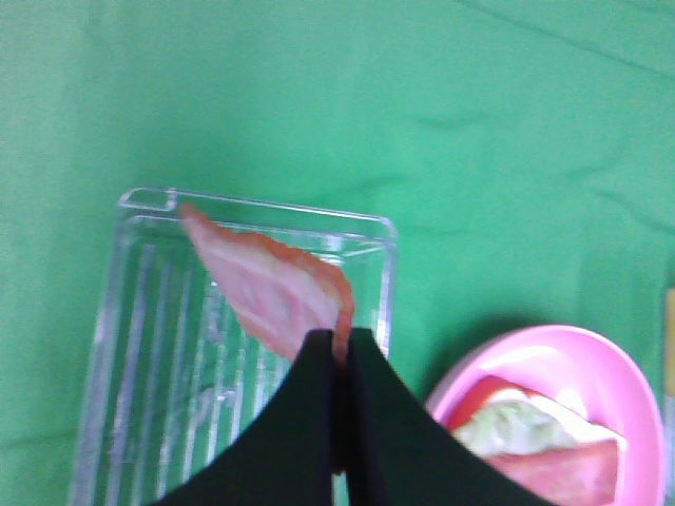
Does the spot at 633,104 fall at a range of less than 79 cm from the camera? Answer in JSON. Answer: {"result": true}
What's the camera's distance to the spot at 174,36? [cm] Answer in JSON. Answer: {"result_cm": 27.2}
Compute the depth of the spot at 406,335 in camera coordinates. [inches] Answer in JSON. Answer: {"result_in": 12.5}
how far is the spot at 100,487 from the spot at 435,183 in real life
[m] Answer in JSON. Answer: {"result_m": 0.246}
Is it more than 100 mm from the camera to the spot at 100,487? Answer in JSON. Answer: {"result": true}
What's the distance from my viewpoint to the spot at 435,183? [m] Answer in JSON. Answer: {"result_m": 0.335}
